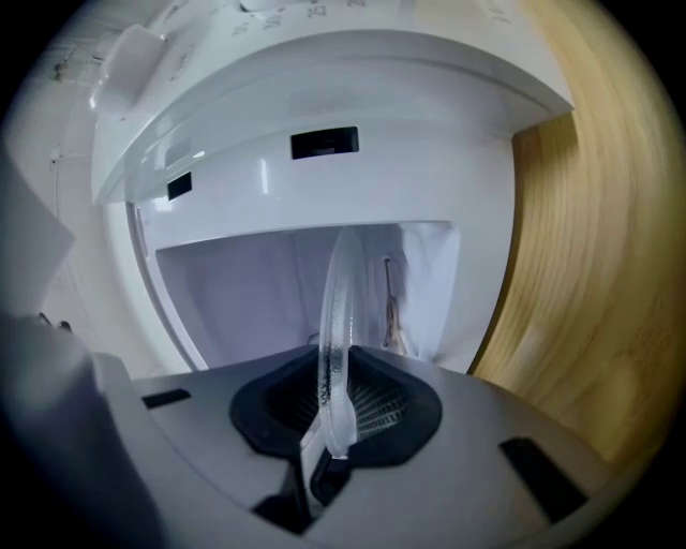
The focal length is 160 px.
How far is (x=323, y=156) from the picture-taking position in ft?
0.161

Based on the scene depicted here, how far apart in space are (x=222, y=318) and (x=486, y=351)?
224mm

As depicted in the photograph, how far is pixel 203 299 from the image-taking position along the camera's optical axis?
118 mm

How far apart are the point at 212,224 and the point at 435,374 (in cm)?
12.5

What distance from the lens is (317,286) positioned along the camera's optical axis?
1.191ft

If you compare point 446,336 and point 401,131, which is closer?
point 401,131

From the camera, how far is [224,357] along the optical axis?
0.132 meters

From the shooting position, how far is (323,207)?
5.6 centimetres

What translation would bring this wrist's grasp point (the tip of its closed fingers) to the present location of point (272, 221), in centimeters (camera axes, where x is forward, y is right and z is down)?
(-4.8, -2.0, -7.2)

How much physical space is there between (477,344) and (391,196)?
9.2 centimetres

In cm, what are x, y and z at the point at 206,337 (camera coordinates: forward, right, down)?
(11.3, -12.3, 6.1)

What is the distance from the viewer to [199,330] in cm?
10.8

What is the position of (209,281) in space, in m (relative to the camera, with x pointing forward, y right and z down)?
(0.129, -0.128, 0.011)

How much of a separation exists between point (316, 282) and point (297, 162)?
12.54 inches

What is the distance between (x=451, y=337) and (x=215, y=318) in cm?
19.0

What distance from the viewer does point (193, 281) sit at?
0.109 metres

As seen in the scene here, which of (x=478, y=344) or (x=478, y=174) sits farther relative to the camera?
(x=478, y=344)

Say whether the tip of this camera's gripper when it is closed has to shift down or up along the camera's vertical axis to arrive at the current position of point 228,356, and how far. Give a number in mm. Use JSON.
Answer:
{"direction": "down", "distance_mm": 40}

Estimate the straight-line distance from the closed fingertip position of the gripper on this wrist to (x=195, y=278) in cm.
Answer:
12.9

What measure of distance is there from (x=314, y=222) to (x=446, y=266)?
0.062 m

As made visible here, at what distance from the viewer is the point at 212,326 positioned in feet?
0.407

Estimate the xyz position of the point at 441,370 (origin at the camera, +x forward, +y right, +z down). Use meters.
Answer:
(0.066, 0.049, 0.050)

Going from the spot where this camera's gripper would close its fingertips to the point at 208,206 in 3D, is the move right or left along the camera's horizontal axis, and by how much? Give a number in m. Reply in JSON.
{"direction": "left", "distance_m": 0.054}

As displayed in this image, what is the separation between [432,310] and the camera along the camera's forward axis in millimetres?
84
